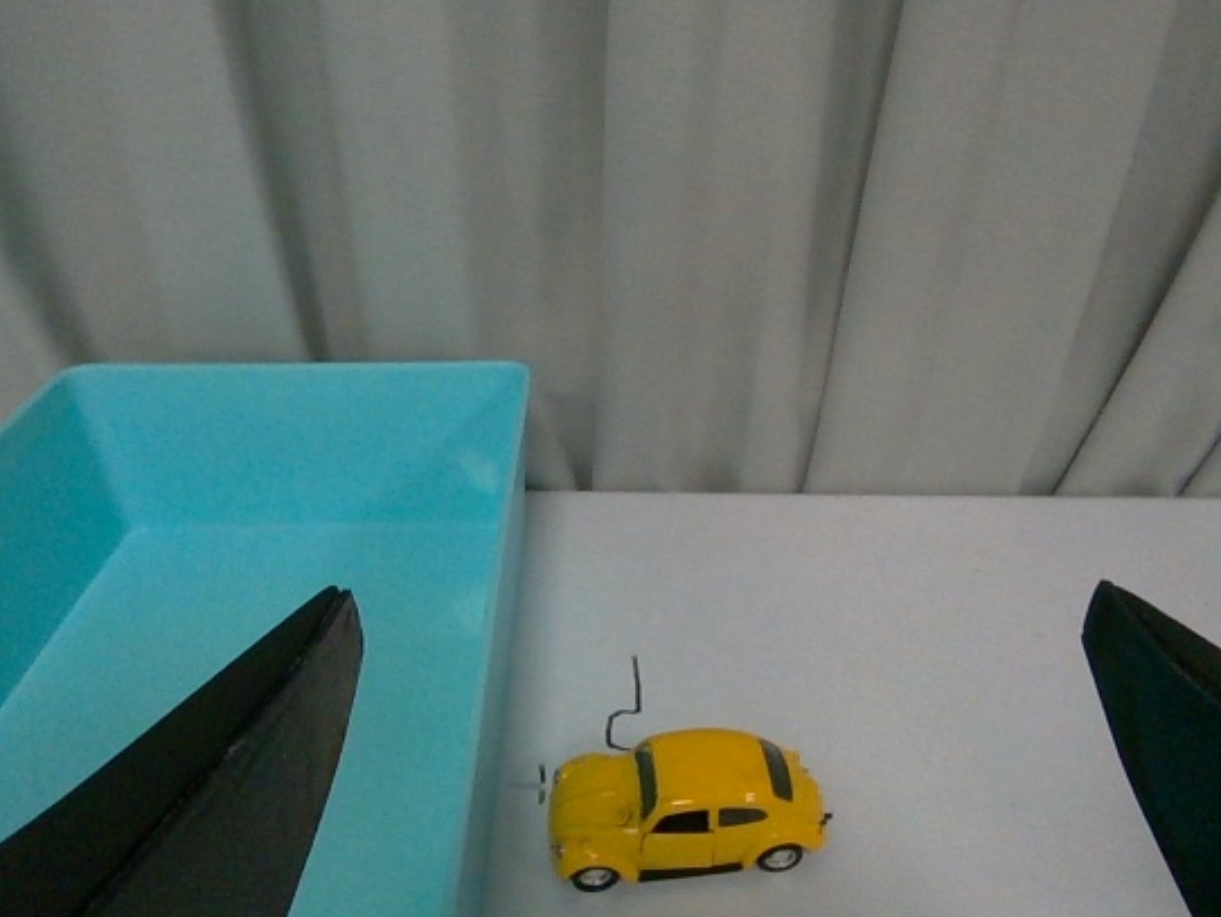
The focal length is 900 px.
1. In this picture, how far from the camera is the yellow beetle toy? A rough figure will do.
Approximately 323 mm.
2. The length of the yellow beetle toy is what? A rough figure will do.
Approximately 106 mm.
